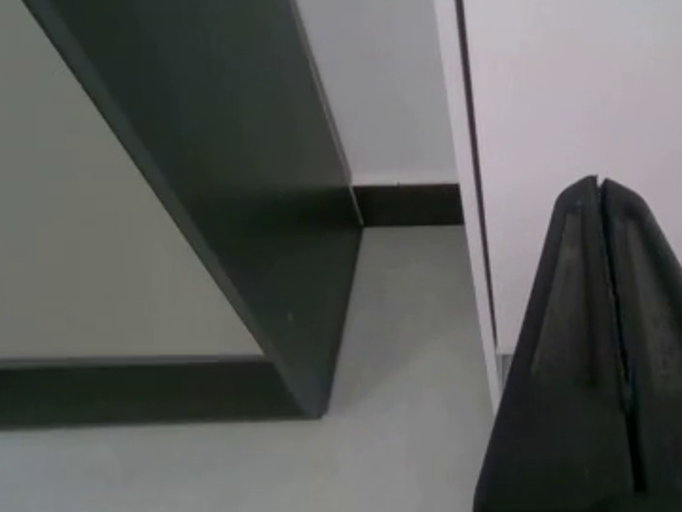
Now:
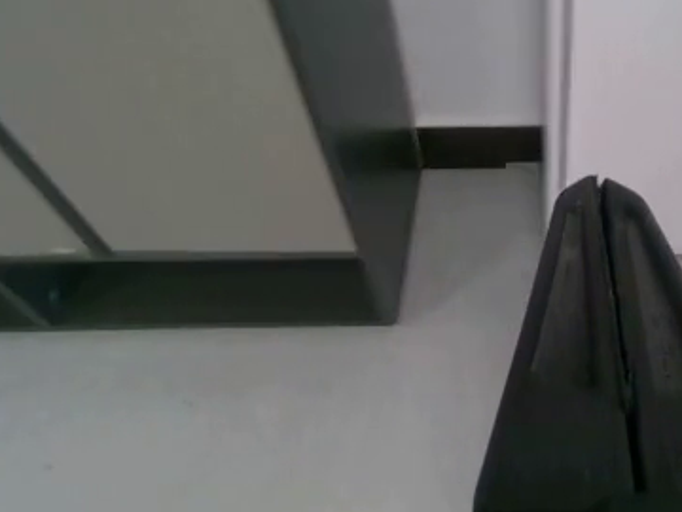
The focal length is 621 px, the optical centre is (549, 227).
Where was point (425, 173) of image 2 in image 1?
[367, 232]
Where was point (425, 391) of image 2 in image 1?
[354, 495]
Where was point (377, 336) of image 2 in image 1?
[303, 430]
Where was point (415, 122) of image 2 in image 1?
[351, 180]
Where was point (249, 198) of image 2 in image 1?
[130, 305]
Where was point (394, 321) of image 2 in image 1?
[324, 411]
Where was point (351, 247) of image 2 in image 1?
[259, 348]
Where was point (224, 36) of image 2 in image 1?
[57, 148]
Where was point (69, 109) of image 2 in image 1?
out of view
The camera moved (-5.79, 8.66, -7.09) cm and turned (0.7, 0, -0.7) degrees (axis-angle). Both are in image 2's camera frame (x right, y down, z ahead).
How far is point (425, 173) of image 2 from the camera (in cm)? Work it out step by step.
In image 1: (367, 232)
Lens distortion: small
Corrected for the turn = (367, 232) rotated by (-0.7, 0, 0.7) degrees = (367, 237)
Parallax in y = 237 - 173 = 64 px
Pixels from centre = 237 - 227 = 10 px
Depth = (focal length × move down - pixels from centre × move ahead) / parallax = (621 × 8.66 - 10 × (-7.09)) / 64 = (5377.86 - (-70.9)) / 64 = 5448.76 / 64 = 85.1 cm
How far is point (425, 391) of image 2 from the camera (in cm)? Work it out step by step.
In image 1: (354, 495)
Lens distortion: small
Corrected for the turn = (354, 495) rotated by (-0.7, 0, 0.7) degrees = (350, 502)
Parallax in y = 502 - 391 = 111 px
Pixels from centre = 502 - 227 = 275 px
Depth = (focal length × move down - pixels from centre × move ahead) / parallax = (621 × 8.66 - 275 × (-7.09)) / 111 = (5377.86 - (-1949.75)) / 111 = 7327.61 / 111 = 66.0 cm
